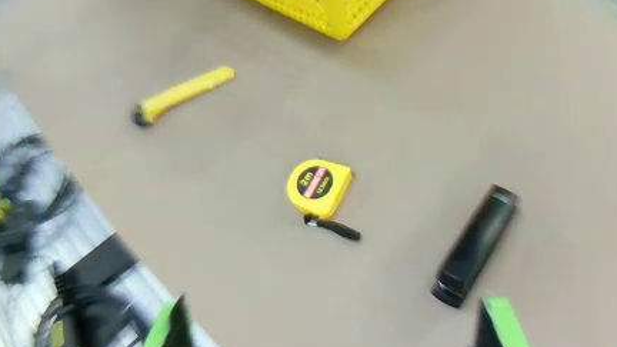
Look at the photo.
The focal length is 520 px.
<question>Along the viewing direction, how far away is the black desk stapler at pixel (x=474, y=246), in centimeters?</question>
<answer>44.4 centimeters</answer>
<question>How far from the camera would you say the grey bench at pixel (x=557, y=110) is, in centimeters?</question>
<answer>54.1 centimeters</answer>
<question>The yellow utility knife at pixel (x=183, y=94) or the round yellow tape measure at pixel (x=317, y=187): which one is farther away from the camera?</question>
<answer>the yellow utility knife</answer>
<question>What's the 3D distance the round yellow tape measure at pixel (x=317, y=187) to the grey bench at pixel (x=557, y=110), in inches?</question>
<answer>11.0 inches</answer>
